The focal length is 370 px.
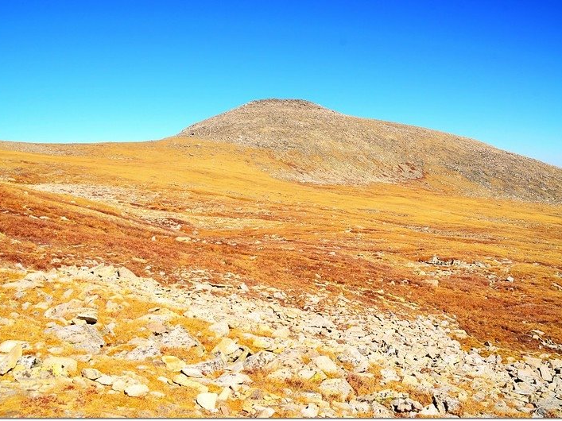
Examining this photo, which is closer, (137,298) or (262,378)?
(262,378)

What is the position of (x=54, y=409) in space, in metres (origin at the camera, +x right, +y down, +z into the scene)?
(-4.78, 4.20, 7.61)

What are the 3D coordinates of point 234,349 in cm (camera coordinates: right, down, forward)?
(-156, 469, 1234)

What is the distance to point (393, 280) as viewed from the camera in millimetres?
26696

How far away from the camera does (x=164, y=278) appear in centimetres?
1899

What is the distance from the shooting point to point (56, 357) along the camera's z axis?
956 centimetres

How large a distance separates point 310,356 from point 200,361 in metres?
3.75

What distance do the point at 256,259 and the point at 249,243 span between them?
933 cm

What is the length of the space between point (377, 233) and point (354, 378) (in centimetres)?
3669

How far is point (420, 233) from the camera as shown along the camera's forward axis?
166 ft

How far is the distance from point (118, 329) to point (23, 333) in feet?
9.00

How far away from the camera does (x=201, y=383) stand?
10110 millimetres

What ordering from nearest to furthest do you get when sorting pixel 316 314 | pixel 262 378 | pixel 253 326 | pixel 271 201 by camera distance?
1. pixel 262 378
2. pixel 253 326
3. pixel 316 314
4. pixel 271 201

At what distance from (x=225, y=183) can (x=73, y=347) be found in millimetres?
69155

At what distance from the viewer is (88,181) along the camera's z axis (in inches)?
2515

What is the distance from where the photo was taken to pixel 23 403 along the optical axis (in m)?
7.62

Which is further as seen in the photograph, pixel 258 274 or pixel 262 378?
pixel 258 274

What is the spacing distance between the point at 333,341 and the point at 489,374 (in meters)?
5.81

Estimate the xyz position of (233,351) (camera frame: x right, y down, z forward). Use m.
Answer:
(-1.60, 4.73, 12.30)

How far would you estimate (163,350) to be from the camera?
11636mm

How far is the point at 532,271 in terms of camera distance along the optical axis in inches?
1357

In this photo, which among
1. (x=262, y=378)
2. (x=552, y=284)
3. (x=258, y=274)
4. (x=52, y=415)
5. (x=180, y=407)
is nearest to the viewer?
(x=52, y=415)
